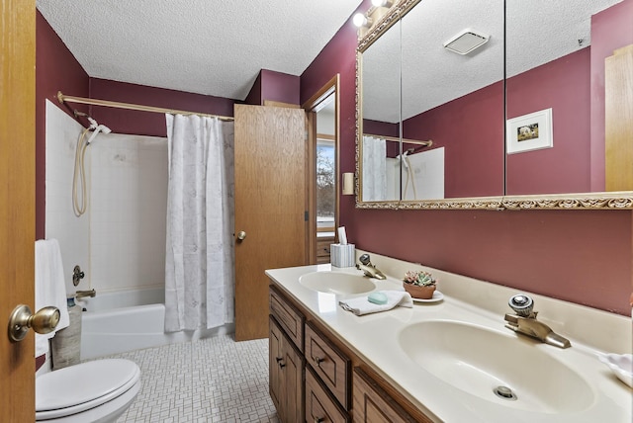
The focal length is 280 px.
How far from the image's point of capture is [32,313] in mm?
576

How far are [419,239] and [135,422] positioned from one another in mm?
1771

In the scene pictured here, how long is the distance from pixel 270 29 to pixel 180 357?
254 centimetres

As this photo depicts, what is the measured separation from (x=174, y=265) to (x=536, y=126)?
2530 millimetres

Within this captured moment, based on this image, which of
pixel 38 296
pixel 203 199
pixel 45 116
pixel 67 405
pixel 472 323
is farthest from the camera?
pixel 203 199

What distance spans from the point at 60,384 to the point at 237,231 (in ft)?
4.44

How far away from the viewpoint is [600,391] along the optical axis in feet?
1.78

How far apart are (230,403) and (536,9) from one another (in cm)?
223

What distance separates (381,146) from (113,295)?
2.92 meters

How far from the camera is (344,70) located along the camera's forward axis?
6.30 ft

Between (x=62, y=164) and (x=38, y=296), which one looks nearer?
(x=38, y=296)

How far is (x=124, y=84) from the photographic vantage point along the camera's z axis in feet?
9.46

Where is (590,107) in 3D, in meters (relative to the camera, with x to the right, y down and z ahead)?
(0.71, -0.27, 0.73)

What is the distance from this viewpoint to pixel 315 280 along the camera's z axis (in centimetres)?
150

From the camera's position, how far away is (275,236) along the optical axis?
2.47 meters

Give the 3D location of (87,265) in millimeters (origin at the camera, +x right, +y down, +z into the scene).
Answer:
(-2201, 518, 2701)

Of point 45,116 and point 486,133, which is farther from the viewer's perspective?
point 45,116

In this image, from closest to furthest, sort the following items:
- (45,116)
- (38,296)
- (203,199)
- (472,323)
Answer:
(472,323), (38,296), (45,116), (203,199)

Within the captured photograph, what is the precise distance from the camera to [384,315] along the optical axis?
0.92 metres

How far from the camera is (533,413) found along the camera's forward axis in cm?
48

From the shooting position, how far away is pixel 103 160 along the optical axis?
284 centimetres

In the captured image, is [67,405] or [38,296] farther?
[38,296]

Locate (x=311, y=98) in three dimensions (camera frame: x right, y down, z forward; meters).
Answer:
(-0.05, -0.98, 2.43)
